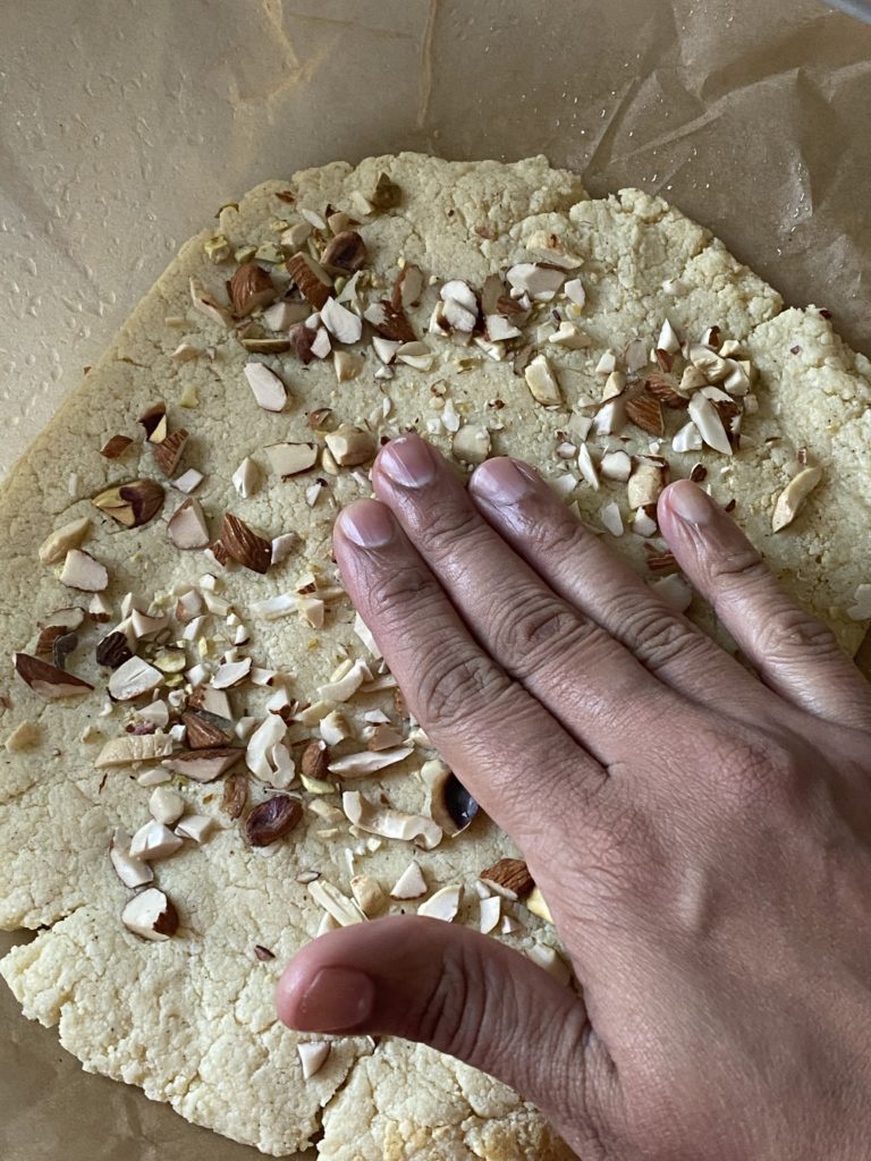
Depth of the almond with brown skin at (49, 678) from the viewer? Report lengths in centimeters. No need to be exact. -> 33 cm
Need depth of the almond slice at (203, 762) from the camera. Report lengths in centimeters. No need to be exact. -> 32 cm
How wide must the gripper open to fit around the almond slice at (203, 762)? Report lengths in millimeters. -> 7 mm
